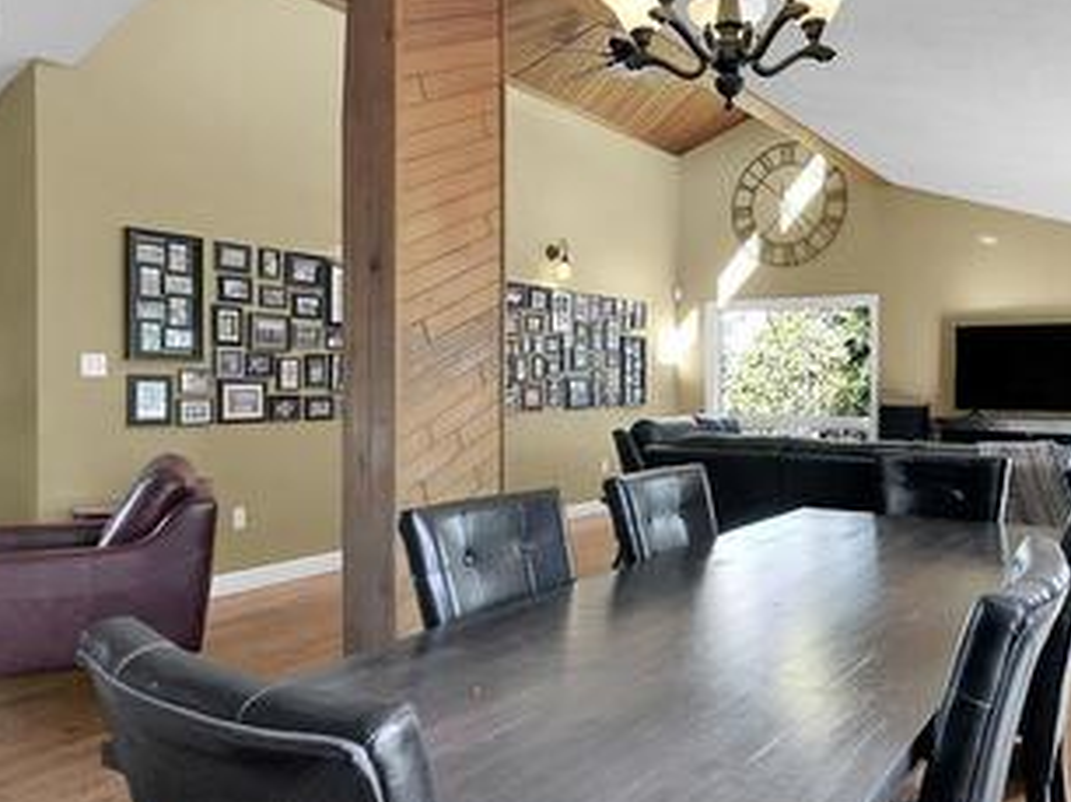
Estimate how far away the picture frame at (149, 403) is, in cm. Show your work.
Opposite edges: (149, 374), (149, 425)
Actual size ≈ 26.4 cm
Size in the image = 425 − 374 = 51 px
Focal length ≈ 930 px
Distance from the camera = focal length × actual size ÷ size in the image = 930 × 26.4 ÷ 51 = 481.4 cm
